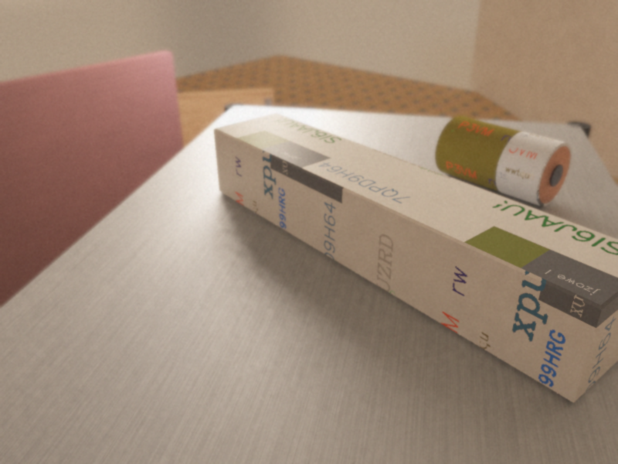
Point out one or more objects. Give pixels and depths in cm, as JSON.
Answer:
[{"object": "box", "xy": [437, 245], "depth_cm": 19.2}]

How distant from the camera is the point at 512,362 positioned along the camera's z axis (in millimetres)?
182

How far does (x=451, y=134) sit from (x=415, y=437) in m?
0.186

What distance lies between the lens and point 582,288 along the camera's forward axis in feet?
0.524

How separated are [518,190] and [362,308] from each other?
0.119 m

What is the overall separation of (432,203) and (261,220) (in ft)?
0.317

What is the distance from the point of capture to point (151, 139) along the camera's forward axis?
942mm

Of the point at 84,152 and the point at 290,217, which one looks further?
the point at 84,152

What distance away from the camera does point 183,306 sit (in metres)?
0.215

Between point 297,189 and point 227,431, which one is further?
point 297,189

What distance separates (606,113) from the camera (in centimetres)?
337.0

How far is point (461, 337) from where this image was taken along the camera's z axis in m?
0.197

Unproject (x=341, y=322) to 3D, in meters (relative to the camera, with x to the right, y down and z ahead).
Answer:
(0.012, 0.033, 0.205)

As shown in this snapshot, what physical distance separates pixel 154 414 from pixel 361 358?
0.224ft

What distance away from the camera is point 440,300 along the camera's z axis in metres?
0.199

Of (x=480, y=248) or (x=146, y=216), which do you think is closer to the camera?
(x=480, y=248)

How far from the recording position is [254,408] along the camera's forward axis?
169 millimetres

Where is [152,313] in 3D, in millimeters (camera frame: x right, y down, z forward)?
(-59, 31, 211)
